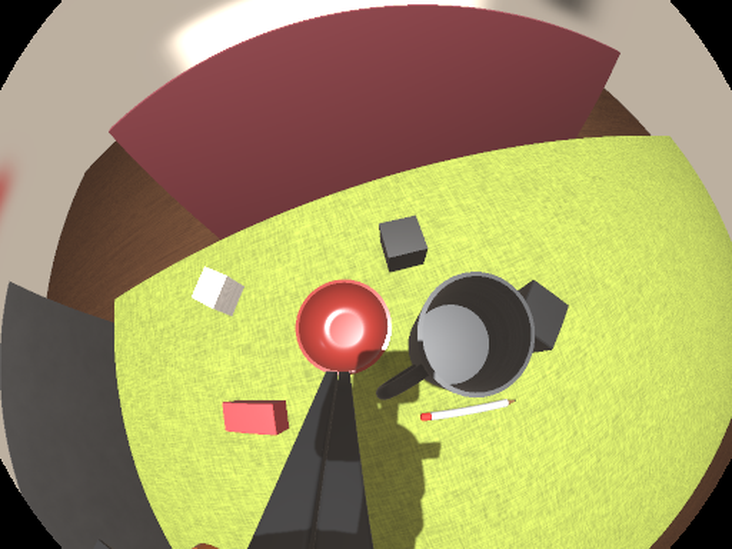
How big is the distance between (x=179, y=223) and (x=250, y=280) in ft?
5.68

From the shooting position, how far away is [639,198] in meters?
0.25

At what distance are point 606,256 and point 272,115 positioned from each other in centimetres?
67.2

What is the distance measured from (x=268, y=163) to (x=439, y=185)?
50.4cm

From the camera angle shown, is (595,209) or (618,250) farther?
(595,209)

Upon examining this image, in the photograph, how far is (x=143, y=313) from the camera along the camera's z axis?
26.1 centimetres

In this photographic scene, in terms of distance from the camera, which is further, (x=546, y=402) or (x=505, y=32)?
(x=505, y=32)

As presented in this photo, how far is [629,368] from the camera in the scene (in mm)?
175

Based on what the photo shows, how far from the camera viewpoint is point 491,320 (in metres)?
0.20

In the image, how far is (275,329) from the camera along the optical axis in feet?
0.78

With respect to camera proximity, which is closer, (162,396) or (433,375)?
(433,375)

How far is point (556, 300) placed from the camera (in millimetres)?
177

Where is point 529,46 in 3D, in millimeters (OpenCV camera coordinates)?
(459, -639, 398)

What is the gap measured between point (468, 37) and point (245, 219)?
830 mm

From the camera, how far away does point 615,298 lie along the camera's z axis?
8.17 inches

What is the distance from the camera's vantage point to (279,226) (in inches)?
11.06

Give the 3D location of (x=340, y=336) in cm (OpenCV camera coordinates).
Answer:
(-2.3, 5.7, 22.7)
